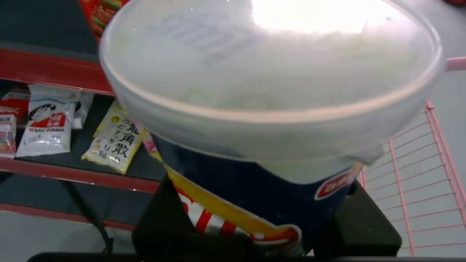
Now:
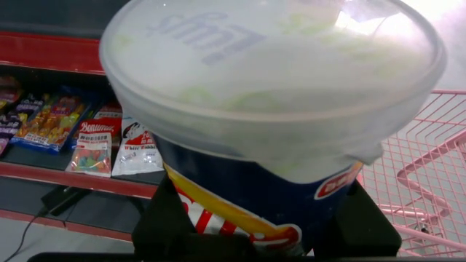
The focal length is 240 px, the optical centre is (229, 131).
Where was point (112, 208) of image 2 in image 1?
[40, 187]
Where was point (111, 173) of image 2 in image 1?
[15, 154]
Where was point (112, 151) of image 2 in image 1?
[17, 132]
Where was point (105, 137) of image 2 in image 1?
[8, 119]
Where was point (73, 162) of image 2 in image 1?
out of view
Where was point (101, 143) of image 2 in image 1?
[4, 124]
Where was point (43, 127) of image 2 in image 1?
out of view
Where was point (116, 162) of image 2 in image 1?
[21, 144]
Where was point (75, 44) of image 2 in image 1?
out of view
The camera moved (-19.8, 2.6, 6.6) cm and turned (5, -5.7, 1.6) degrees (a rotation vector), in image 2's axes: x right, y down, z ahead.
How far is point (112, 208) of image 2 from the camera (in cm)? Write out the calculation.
In image 1: (40, 187)
Lens distortion: small
Without the rotation = (40, 187) rotated by (-5, 5.7, -1.6) degrees = (74, 210)
Parallax in x = 74 − 112 = -38 px
Pixels from centre = 74 − 229 = -155 px
Depth = (focal length × move right − pixels from centre × move ahead) ÷ parallax = (240 × (-19.8) − (-155) × 6.6) ÷ (-38) = (-4752 − (-1023)) ÷ (-38) = -3729 ÷ (-38) = 98.1 cm
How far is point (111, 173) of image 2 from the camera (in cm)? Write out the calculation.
In image 1: (15, 154)
Lens distortion: small
Without the rotation = (15, 154) rotated by (-5, 5.7, -1.6) degrees = (53, 178)
Parallax in x = 53 − 111 = -58 px
Pixels from centre = 53 − 229 = -176 px
Depth = (focal length × move right − pixels from centre × move ahead) ÷ parallax = (240 × (-19.8) − (-176) × 6.6) ÷ (-58) = (-4752 − (-1161.6)) ÷ (-58) = -3590.4 ÷ (-58) = 61.9 cm
